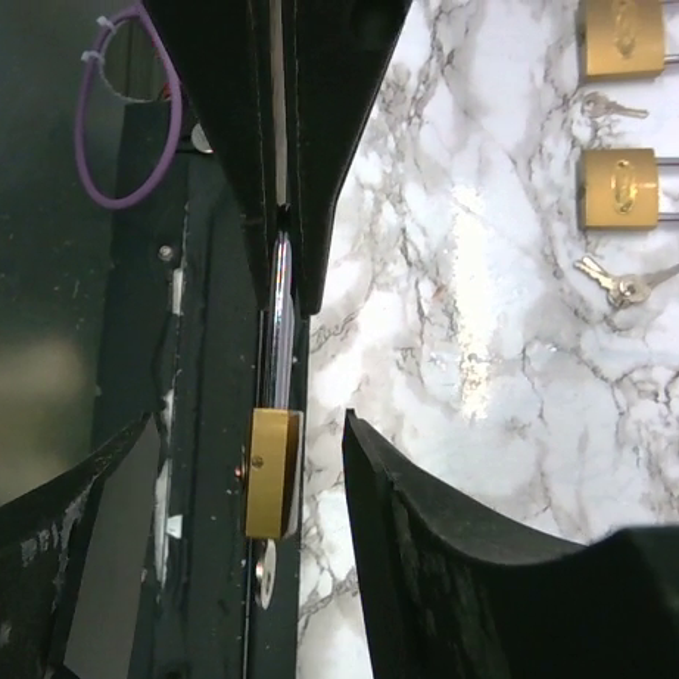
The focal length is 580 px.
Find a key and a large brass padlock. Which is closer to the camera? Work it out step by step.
Key: at (634, 287), depth: about 38.2 cm
Large brass padlock: at (274, 467), depth: about 11.5 cm
Depths: 11.5 < 38.2
Closer to the camera: large brass padlock
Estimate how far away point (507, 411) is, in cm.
38.5
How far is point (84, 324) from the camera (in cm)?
45.4
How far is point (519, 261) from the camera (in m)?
0.403
